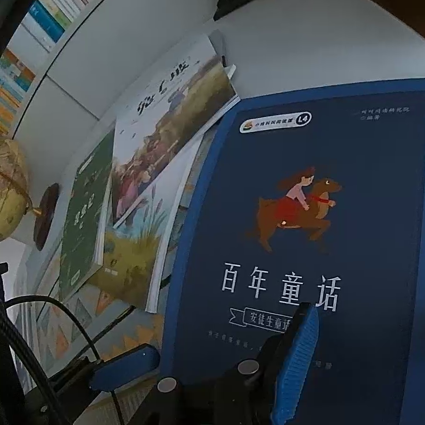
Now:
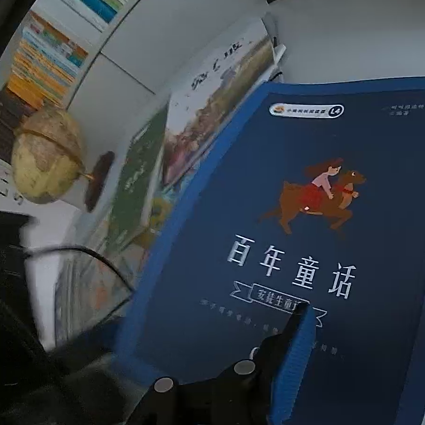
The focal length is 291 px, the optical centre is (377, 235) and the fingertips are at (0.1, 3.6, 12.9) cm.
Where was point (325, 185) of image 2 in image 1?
[300, 196]
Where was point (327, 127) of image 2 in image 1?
[296, 136]
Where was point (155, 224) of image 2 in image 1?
[109, 262]
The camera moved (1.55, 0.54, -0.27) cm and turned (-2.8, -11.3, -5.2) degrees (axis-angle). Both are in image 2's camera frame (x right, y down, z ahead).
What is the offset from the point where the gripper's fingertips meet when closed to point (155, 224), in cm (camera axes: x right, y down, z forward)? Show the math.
In image 1: (109, 262)
Lens distortion: too large to triangulate
Depth ≈ 22.4 cm
Right of the camera ≈ -21.9 cm
Down from the camera ≈ -1.1 cm
Offset = (right, down, depth) - fingertips = (-21.9, -1.1, 22.4) - (0.1, 3.6, 12.9) = (-22.0, -4.7, 9.5) cm
Between the fingers? no
